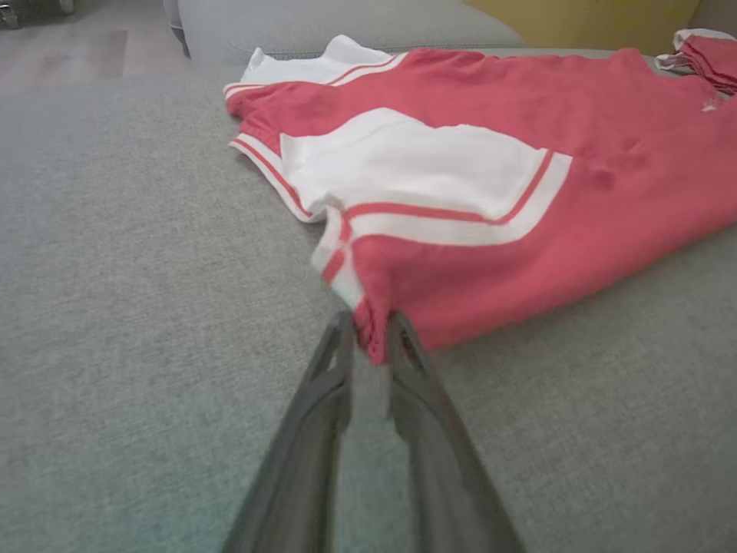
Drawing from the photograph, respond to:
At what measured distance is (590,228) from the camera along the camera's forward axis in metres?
0.17

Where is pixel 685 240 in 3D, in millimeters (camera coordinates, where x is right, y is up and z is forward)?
(162, 18, 187)

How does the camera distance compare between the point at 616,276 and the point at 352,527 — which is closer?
the point at 352,527

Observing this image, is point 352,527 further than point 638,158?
No

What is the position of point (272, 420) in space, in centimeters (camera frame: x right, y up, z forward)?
(-3.0, -4.5, 11.5)

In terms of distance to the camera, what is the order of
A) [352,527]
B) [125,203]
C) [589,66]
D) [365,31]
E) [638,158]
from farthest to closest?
[365,31]
[589,66]
[638,158]
[125,203]
[352,527]

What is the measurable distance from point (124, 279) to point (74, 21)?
8.376 feet

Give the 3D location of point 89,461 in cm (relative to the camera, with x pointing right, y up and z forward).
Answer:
(-8.0, -5.3, 10.3)

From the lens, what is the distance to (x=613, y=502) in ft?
0.37

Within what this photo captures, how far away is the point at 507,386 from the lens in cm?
13.1

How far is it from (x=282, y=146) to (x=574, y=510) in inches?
7.74

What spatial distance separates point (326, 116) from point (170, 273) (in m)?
0.14

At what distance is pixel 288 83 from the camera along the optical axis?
0.24 m

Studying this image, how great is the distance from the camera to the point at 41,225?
0.530 ft

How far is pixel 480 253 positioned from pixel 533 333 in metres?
0.05

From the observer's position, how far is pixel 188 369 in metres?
0.12

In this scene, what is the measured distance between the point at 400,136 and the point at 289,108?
8.1cm

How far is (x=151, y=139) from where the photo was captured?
0.22 m

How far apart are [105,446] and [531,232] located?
16.8 cm

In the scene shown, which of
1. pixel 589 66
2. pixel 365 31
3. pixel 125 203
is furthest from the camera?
pixel 365 31

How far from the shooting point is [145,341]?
12.8 cm

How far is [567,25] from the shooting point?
66.6 centimetres
